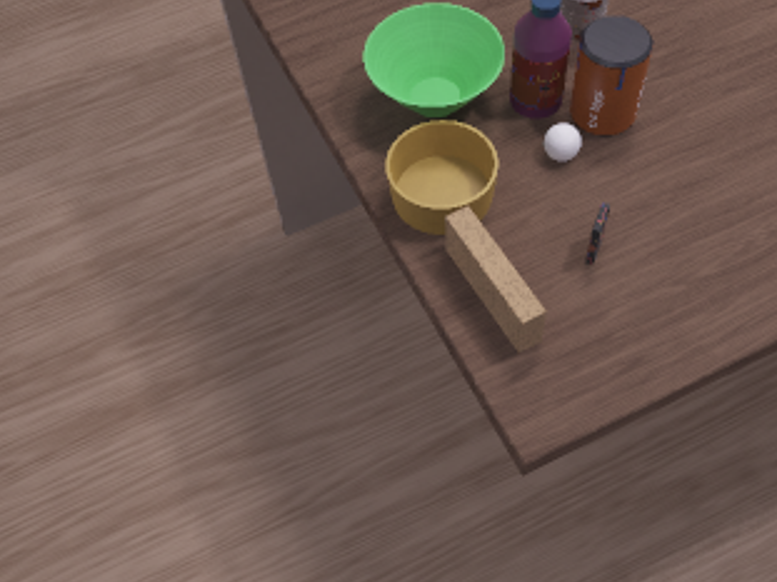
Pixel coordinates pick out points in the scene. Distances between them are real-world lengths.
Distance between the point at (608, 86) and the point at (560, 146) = 7.7 centimetres
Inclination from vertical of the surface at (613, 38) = 90°
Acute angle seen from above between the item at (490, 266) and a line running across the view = 62°
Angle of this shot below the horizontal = 58°
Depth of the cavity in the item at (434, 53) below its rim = 6.6 centimetres
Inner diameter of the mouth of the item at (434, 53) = 14.7 centimetres
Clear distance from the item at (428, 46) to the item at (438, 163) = 1.1 centimetres
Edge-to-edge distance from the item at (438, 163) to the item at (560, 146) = 6.3 centimetres
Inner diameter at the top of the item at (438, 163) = 10.8 centimetres
